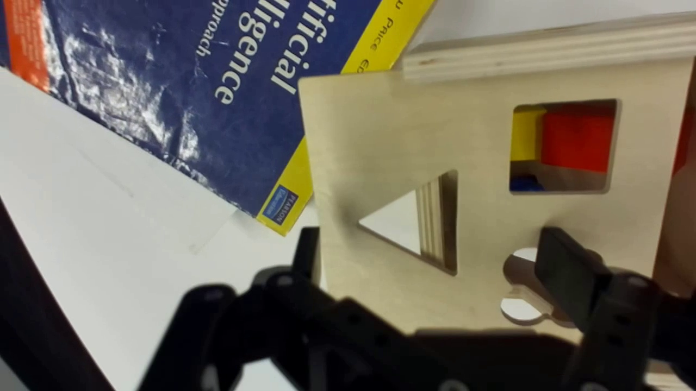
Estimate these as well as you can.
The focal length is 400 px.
Compared with the spot at pixel x=254, y=57, is the spot at pixel x=503, y=291 closer to the camera? Yes.
What's the z-distance of the spot at pixel x=108, y=187 from the camera, in cm? Roughly 34.6 cm.
For this image, is the camera closer to the spot at pixel x=28, y=200 or not, when compared with the spot at pixel x=49, y=70? No.
how far away is the spot at pixel x=44, y=27 from the camera in this shot
Report lengths in cm. Roughly 24.9 cm.
